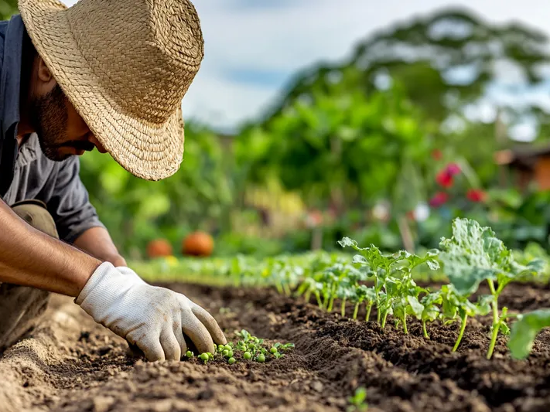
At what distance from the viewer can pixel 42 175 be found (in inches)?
112

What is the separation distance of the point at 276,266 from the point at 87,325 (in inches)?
45.6

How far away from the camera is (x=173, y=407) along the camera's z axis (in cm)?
144

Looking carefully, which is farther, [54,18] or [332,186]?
[332,186]

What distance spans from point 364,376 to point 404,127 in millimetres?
6342

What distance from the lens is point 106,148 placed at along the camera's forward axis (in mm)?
2114

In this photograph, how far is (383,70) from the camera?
2979 centimetres

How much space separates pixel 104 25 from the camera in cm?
215

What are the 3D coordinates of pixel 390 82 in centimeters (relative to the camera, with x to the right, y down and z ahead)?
(184, -197, 946)

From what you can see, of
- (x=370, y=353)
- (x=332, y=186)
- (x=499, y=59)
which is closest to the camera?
(x=370, y=353)

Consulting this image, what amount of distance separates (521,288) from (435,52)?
92.7 feet

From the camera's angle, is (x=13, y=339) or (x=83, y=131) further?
(x=13, y=339)

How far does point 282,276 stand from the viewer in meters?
3.30

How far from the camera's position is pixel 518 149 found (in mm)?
18120

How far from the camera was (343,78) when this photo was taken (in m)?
19.0

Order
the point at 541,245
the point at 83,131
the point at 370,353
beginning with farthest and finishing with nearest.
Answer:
the point at 541,245, the point at 83,131, the point at 370,353

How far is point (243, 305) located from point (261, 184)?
8025 millimetres

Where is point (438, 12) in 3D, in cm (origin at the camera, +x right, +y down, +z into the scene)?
(855, -1009, 3096)

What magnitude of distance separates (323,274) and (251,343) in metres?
0.62

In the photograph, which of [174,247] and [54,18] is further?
[174,247]

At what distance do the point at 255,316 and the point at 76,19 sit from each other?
1737 mm

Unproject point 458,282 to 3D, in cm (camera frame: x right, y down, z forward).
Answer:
(48, 20, 155)

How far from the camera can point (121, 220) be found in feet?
29.3
